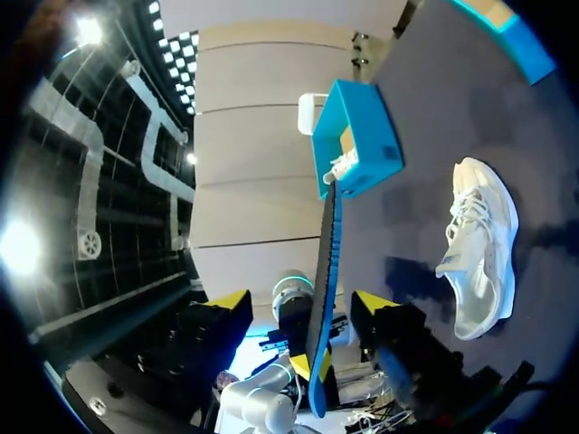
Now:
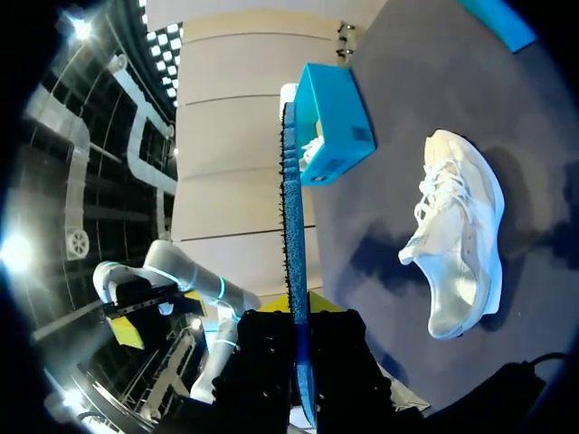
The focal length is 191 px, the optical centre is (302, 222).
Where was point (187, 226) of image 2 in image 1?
[207, 233]
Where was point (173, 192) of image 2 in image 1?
[187, 197]
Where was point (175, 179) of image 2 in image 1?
[189, 185]
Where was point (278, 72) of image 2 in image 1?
[295, 82]
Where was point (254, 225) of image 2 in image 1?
[274, 234]
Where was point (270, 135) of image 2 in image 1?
[287, 145]
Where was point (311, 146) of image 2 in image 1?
[340, 161]
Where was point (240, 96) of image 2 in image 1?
[258, 105]
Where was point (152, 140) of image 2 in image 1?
[166, 146]
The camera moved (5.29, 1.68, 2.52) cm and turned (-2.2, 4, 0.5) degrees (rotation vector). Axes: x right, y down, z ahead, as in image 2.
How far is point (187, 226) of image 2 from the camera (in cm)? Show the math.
In image 1: (207, 233)
Lens distortion: too large to triangulate
Depth ≈ 152.9 cm
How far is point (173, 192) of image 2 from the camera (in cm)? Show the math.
In image 1: (187, 197)
Lens distortion: too large to triangulate
Depth ≈ 509.5 cm
